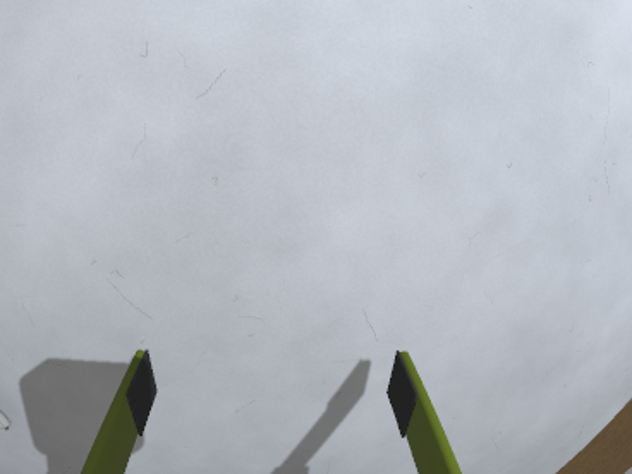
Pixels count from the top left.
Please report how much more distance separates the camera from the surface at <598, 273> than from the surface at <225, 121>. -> 0.040 metres
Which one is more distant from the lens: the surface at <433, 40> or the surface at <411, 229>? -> the surface at <411, 229>
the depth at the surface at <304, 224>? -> 0.114 metres
